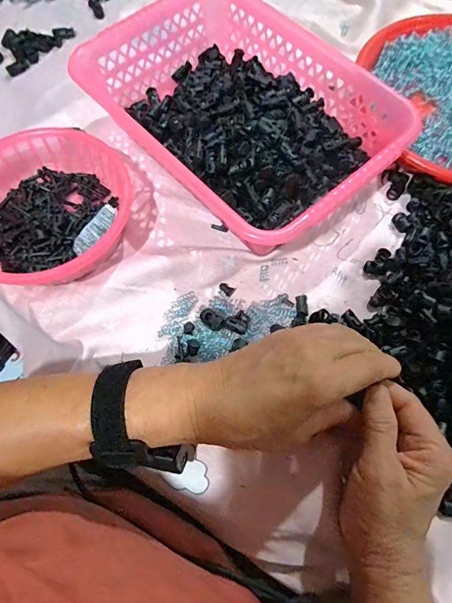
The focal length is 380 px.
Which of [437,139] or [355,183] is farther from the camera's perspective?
[437,139]

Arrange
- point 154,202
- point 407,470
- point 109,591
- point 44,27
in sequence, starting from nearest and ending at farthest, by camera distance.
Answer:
point 109,591 < point 407,470 < point 154,202 < point 44,27

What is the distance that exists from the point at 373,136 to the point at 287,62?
0.429ft

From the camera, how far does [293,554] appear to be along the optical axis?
296mm

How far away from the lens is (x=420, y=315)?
1.083 ft

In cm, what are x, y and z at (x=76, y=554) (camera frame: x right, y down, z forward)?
(-9.6, 16.3, 23.4)

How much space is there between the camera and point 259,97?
405 millimetres

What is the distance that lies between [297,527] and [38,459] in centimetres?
20.2

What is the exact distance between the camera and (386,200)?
41.3cm

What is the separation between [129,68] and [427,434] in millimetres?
468

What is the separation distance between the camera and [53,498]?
341mm

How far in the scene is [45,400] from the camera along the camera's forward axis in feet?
0.766

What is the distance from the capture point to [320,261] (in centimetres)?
38.3

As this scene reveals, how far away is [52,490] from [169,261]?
246mm

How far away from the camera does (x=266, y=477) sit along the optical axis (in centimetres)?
30.1

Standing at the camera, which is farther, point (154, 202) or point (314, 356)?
point (154, 202)

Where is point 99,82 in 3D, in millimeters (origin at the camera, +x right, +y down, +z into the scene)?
(-139, -239, 425)

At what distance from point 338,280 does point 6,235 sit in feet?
1.106

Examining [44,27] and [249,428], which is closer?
[249,428]

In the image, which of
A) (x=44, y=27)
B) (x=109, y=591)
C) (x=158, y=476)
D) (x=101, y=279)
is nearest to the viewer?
(x=109, y=591)

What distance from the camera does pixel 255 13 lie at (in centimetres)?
43.3

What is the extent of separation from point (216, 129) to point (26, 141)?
0.648 feet

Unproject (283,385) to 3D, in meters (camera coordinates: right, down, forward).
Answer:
(0.035, 0.051, 0.226)
